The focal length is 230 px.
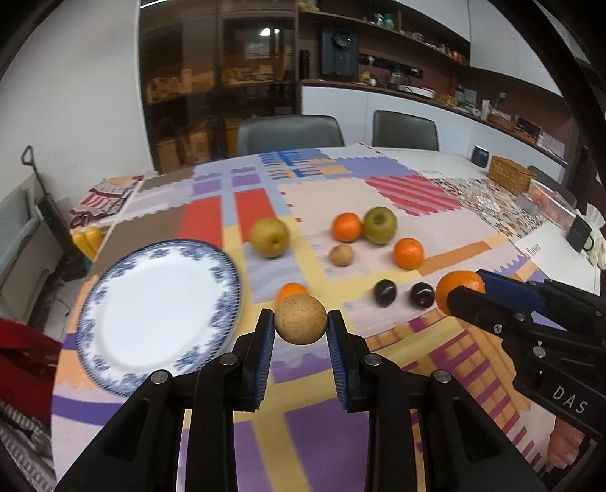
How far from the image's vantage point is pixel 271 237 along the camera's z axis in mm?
262

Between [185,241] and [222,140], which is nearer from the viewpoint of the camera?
[185,241]

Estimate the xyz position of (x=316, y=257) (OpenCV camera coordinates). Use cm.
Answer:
(2.0, 0.0, 29.0)

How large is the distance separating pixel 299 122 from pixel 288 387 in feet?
2.521

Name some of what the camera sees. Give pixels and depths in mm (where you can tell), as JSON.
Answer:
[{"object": "wicker basket", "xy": [509, 175]}, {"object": "patchwork cloth", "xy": [319, 435], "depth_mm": 137}, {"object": "round tan fruit", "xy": [300, 319], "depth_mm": 110}, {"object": "small tan fruit", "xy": [342, 254], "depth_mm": 265}, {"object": "blue-rimmed white plate", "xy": [152, 314], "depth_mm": 211}]

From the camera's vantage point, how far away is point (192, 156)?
3.897ft

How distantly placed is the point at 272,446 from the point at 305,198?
37.4 cm

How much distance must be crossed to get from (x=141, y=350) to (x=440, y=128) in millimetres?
1959

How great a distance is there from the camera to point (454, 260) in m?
0.286

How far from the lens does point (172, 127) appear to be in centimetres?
103.4

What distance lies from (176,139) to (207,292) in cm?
127.4

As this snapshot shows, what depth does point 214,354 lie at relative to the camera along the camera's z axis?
0.566ft

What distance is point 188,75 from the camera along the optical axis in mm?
849

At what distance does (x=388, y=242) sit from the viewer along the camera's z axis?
315 mm

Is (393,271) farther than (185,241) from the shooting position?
No

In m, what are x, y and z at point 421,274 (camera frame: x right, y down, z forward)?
(0.153, 0.022, 0.266)

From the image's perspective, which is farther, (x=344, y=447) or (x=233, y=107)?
(x=233, y=107)

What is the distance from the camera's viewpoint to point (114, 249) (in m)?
0.303
